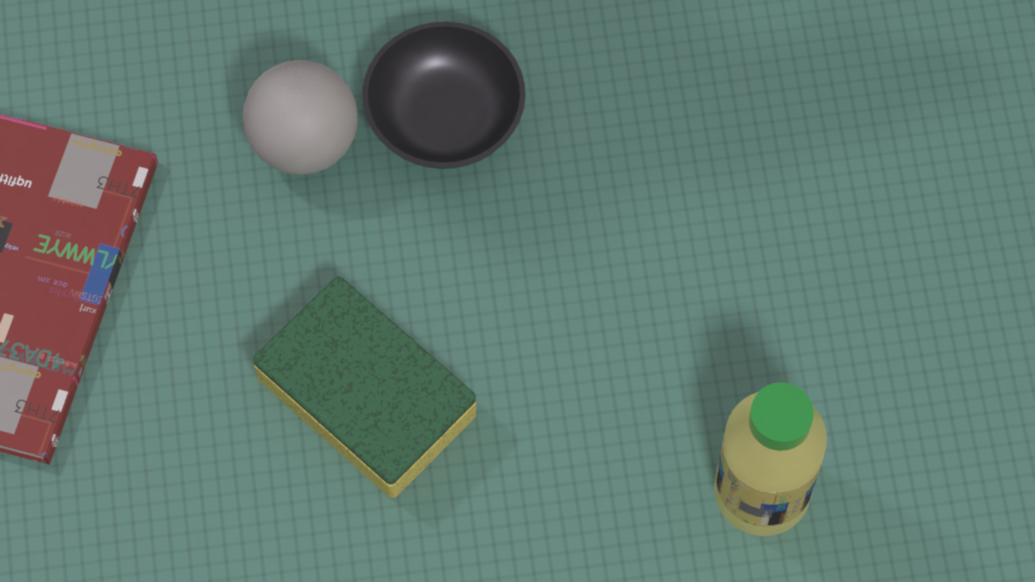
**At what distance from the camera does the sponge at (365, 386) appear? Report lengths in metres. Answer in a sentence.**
It's about 1.47 m away.

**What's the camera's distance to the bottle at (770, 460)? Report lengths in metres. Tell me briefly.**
Looks like 1.39 m.

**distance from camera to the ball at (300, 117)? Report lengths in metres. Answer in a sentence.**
I'd estimate 1.50 m.

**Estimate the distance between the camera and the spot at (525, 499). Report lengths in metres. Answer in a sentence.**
The depth is 1.48 m.

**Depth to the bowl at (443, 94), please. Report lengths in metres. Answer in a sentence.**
I'd say 1.56 m.

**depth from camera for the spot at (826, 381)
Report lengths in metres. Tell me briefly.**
Close to 1.50 m.

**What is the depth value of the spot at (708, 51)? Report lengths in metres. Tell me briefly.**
1.58 m.

